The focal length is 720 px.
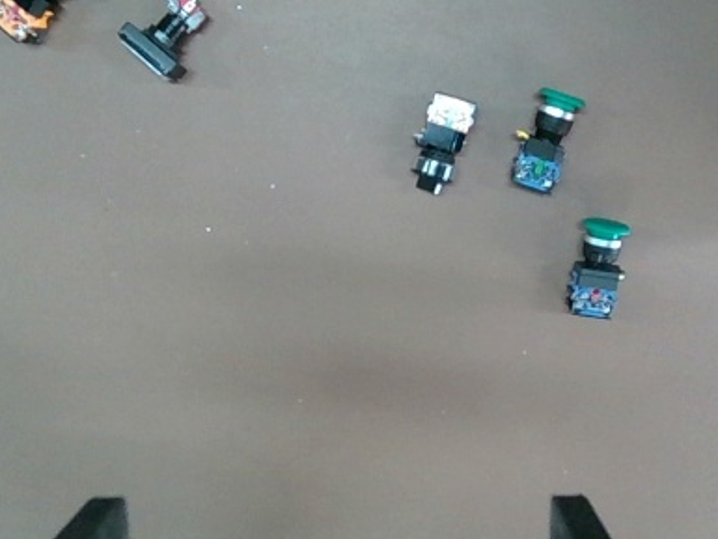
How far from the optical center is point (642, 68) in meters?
0.562

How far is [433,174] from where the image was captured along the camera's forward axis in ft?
1.872

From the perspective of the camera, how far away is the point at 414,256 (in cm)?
61.0

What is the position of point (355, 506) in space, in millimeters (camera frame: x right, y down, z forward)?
(-3, 217, 666)

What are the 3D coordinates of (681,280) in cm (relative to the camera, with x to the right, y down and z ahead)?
(27.2, 0.9, 59.6)

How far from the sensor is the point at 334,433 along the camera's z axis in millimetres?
652

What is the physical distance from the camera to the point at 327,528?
673 mm

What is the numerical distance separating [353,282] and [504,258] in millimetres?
130

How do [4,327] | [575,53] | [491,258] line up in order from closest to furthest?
[575,53] < [491,258] < [4,327]

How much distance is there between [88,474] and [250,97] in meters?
0.380

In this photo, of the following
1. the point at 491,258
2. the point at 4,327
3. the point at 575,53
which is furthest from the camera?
the point at 4,327

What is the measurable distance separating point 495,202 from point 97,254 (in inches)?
13.54

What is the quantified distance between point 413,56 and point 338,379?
282mm

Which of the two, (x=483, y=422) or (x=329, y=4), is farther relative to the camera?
(x=483, y=422)

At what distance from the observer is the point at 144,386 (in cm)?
65.7

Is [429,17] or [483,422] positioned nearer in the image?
[429,17]

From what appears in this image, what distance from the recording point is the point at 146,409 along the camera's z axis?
0.662 meters

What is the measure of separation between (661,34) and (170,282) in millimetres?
454

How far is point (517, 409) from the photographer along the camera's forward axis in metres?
0.633

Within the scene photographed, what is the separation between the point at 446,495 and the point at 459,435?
6.0 cm

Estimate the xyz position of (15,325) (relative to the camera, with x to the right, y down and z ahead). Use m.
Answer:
(-0.306, 0.050, 0.655)

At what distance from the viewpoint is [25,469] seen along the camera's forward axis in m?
0.685

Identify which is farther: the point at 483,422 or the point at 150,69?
the point at 483,422
